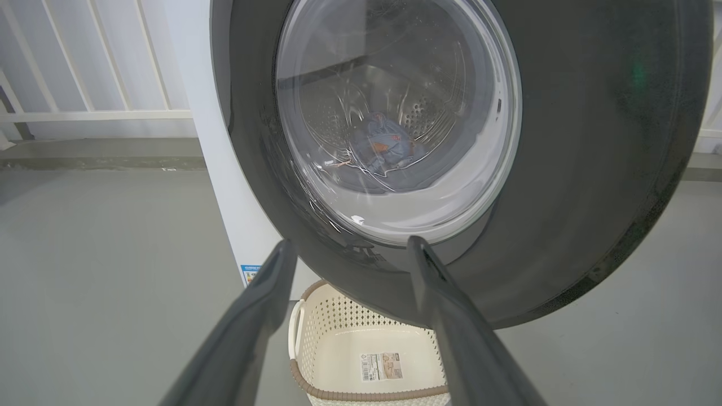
[request] Compare the depth of point (93,258) and point (84,29); which is closer to the camera?
[reply] Point (93,258)
[request] Work out which of point (343,340) and point (115,89) is closer to the camera.
[reply] Point (343,340)
[request] Along the viewing direction, how far away is point (191,50) in centimetres?
[reply] About 35.0 centimeters
[request] Find the real distance, not the image one, between point (191,50) and point (83,258). (Unit: centimetres)
[reply] About 72.1 centimeters
[request] how far away is point (229,230) from the camera in this shot
(Unit: centimetres)
[reply] About 50.1 centimeters
[request] Is point (83,258) less than 30 centimeters from the camera? True or false?
[reply] False
[request] How far are point (84,29) and point (93,258) from each other in centimetres?
[reply] About 81.5 centimeters
